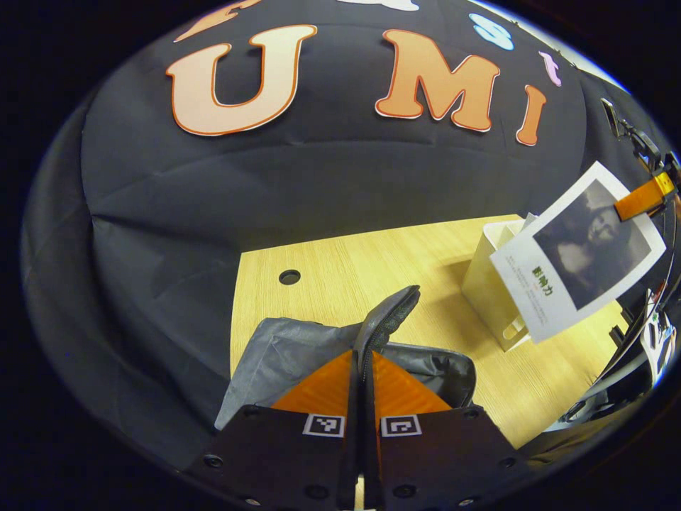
| depth to the point at (496,125) | 0.456 meters |
| the point at (196,194) observed depth | 0.471 meters |
| proximity winner the wooden table located at (359,256) vs the bookshelf located at (490,281) | The bookshelf |
| the grey schoolbag located at (292,348) range from camera | 0.365 meters |
| the point at (254,345) camera depth | 0.367 meters |
| farthest of the point at (254,399) and the point at (178,365) | The point at (178,365) |
| the point at (350,126) depth estimate | 0.442 meters |
